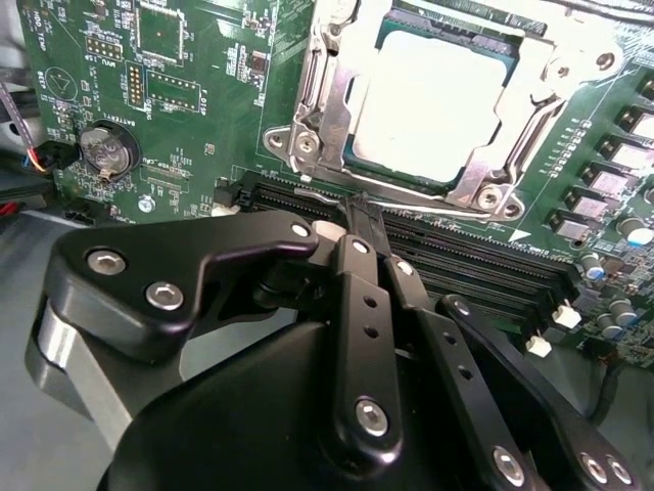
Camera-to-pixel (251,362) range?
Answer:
0.073 m
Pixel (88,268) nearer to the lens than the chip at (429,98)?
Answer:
yep
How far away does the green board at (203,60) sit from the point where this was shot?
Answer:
0.139 m
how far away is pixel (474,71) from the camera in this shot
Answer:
0.121 m
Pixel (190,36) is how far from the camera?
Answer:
0.135 m
